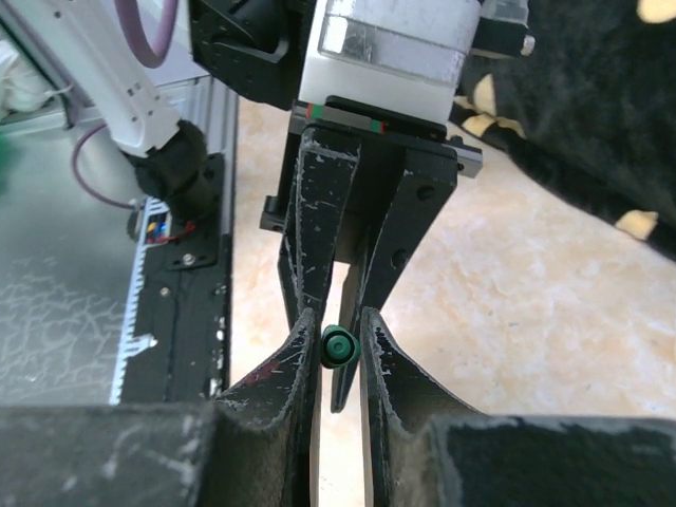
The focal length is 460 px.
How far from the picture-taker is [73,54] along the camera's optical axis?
420 mm

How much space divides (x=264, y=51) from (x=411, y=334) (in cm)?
33.4

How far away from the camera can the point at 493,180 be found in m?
0.580

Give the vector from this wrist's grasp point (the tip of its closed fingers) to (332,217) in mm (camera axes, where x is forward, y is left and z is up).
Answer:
(33, 4, 36)

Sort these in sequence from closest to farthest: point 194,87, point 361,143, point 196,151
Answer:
point 361,143 → point 196,151 → point 194,87

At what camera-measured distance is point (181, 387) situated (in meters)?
0.507

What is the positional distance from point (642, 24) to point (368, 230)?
14.96 inches

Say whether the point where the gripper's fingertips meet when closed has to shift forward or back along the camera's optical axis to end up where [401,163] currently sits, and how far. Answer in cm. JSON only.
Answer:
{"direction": "forward", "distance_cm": 2.4}

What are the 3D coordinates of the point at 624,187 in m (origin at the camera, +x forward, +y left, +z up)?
(0.484, -0.314, 0.072)

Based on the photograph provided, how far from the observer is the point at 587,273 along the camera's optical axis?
48.8 centimetres

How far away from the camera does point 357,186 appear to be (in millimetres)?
191

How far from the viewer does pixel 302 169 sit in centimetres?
17.0

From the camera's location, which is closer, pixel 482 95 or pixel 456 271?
pixel 456 271

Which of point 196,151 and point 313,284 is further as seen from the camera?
point 196,151

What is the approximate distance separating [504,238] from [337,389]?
0.386 meters

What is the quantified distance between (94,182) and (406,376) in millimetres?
749

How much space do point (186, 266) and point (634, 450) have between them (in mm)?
596

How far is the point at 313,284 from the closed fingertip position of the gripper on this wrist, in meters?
0.046

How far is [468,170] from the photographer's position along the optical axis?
18.7 centimetres

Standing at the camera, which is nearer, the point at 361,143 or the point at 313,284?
the point at 361,143

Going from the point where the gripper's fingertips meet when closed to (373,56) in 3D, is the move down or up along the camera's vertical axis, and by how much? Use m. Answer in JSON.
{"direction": "up", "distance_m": 0.075}

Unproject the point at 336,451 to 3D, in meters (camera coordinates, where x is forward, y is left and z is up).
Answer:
(0.442, 0.001, -0.193)

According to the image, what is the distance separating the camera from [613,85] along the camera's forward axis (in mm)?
434

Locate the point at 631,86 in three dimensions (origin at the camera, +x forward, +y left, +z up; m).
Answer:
(0.422, -0.280, 0.160)

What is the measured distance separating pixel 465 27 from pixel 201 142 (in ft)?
1.590

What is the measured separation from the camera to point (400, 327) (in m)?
0.498

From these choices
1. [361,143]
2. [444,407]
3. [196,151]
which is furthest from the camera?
[196,151]
